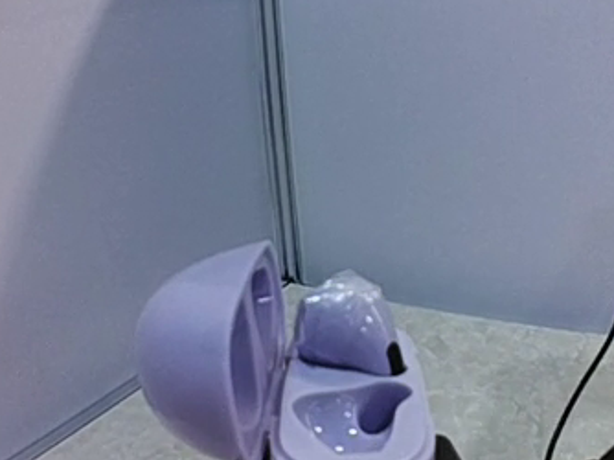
Find the true width of the earbud. (in mm) -> 14mm
Can you measure the earbud at pixel (344, 330) to the pale lavender charging case at pixel (352, 437)? (in mm) -> 19mm
Tell me the distance from the viewpoint to the pale lavender charging case. (in mm) -> 72mm
